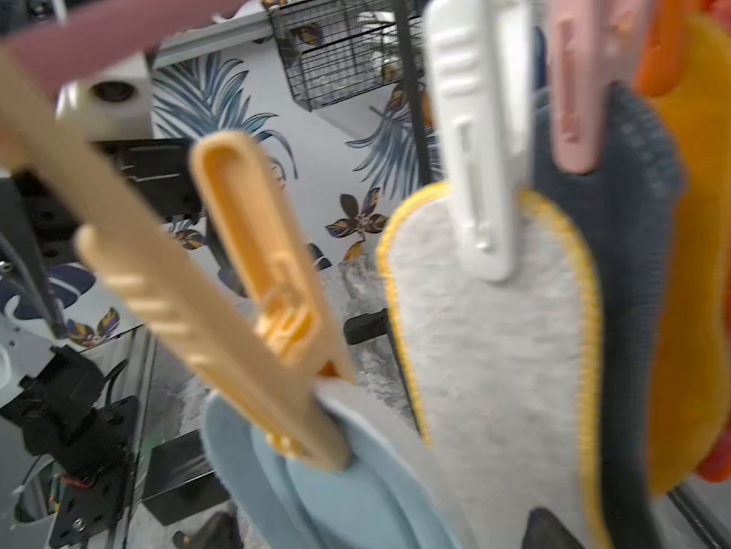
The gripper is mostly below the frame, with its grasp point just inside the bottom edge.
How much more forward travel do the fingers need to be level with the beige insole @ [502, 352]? 2.9 centimeters.
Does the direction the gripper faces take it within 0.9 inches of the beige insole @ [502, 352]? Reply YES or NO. NO.
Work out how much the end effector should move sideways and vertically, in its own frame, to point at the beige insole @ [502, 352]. Right: 3.0 centimeters / up: 2.7 centimeters.
